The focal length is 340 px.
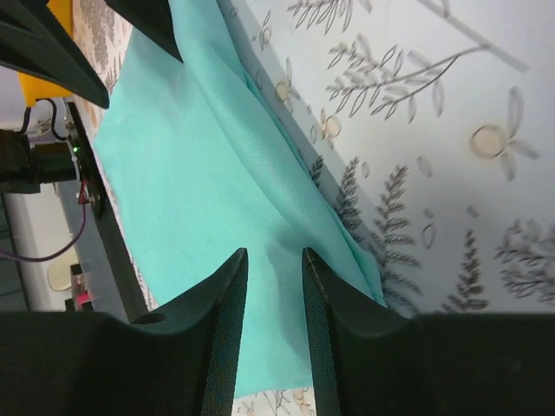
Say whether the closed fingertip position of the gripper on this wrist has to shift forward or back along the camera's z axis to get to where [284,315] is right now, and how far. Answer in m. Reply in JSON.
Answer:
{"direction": "forward", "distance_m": 0.019}

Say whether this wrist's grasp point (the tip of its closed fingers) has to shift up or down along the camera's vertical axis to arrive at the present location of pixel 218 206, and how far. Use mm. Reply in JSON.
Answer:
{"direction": "up", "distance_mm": 22}

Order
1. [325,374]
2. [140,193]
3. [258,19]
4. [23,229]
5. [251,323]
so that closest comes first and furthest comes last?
[325,374] < [258,19] < [251,323] < [140,193] < [23,229]

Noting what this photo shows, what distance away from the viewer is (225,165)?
18.2 cm

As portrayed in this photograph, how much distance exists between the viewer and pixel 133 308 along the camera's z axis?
47.9cm

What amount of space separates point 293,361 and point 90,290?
0.82 metres

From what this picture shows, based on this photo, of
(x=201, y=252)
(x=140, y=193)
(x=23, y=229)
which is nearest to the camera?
(x=201, y=252)

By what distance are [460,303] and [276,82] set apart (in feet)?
0.37

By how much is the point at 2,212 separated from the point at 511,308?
9.156 ft

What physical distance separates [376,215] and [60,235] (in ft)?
8.67

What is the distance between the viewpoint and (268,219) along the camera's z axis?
0.542 ft

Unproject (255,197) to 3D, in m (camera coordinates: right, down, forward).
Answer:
(-0.011, -0.007, 0.169)

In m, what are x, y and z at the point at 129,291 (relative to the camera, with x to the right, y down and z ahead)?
(-0.207, 0.112, 0.474)

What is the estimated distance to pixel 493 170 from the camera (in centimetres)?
9.1

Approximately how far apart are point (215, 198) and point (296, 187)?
7.6cm

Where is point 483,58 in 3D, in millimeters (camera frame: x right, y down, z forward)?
(53, -40, 88)

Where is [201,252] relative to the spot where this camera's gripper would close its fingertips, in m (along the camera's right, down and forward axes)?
(-0.047, 0.007, 0.068)

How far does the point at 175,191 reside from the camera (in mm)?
230

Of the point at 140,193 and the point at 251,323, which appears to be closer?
the point at 251,323

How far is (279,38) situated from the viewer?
14.5 cm

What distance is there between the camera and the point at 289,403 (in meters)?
0.20

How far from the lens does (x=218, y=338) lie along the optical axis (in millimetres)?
79

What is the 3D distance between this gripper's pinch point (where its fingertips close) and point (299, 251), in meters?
0.01

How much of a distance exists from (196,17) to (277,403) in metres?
0.22

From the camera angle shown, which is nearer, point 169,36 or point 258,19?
point 258,19

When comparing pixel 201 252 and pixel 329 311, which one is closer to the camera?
pixel 329 311

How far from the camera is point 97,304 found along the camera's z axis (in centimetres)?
77.7
